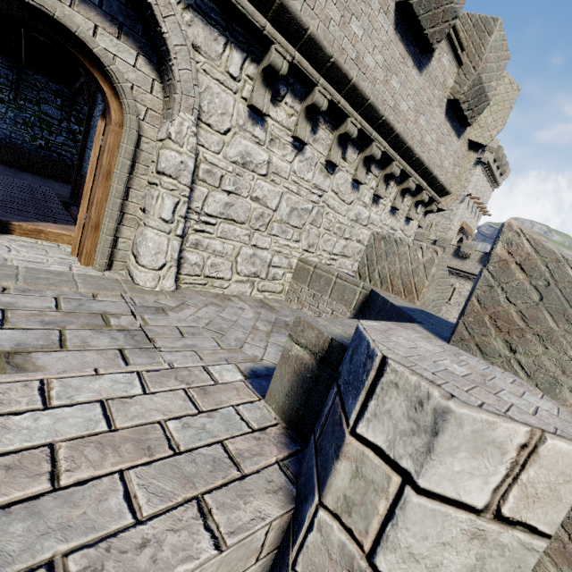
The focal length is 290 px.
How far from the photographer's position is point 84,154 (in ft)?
34.6

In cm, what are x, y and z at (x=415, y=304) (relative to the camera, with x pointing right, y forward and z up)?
(215, 475, -30)

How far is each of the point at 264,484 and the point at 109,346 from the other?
83.7 inches

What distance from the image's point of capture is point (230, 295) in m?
5.49

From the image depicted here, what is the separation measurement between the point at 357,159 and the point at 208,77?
3.66m

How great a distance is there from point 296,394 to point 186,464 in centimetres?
57

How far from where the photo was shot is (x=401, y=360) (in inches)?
29.4

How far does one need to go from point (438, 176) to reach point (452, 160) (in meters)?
0.92

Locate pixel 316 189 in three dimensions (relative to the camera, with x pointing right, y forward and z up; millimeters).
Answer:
(650, 6027, 2025)

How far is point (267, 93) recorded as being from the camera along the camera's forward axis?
4.53 metres

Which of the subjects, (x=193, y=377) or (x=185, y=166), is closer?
(x=193, y=377)

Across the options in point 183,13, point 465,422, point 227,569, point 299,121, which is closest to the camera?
point 465,422

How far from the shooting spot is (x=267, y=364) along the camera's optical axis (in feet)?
10.5

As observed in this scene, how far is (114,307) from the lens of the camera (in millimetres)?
3316

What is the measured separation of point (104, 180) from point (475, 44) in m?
8.84

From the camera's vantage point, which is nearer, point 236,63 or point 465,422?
point 465,422

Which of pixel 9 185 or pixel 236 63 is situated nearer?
pixel 236 63

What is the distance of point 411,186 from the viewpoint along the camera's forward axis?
25.3 ft

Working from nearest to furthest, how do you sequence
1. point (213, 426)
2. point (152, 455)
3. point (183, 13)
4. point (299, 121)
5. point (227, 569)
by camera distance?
point (227, 569) → point (152, 455) → point (213, 426) → point (183, 13) → point (299, 121)

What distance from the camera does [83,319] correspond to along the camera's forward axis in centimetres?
288

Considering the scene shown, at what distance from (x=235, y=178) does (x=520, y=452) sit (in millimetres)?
4880

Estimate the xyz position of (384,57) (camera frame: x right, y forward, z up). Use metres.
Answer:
(1.88, 5.45, 4.35)

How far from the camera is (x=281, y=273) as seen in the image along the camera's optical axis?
20.4ft
